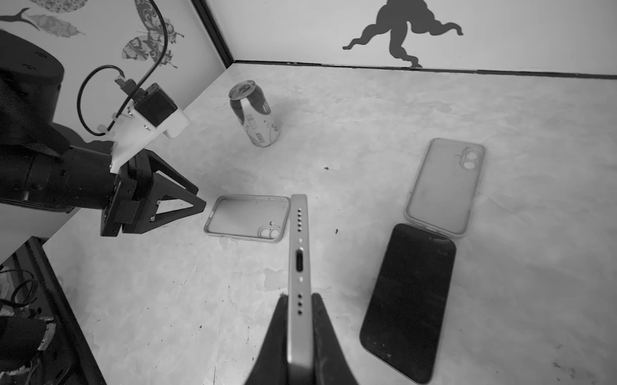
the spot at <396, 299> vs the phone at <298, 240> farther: The spot at <396, 299>.
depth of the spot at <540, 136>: 31 cm.
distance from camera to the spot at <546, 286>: 22 cm.
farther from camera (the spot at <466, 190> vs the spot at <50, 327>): The spot at <50, 327>.
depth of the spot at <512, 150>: 31 cm.
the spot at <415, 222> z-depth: 29 cm.
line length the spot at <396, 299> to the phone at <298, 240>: 22 cm.
